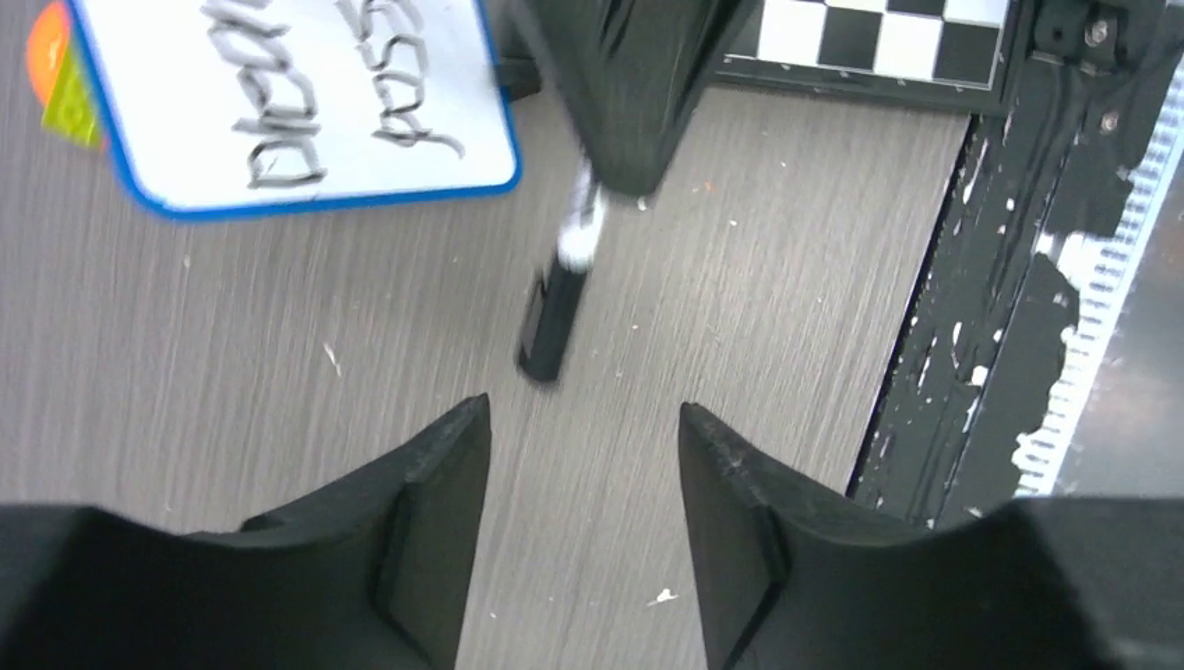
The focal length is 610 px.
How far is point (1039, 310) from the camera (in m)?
0.40
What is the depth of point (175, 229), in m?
0.42
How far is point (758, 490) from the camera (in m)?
0.09
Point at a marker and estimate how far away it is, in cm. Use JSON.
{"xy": [556, 293], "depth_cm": 16.0}
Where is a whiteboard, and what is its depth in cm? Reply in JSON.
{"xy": [289, 105], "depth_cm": 28.1}
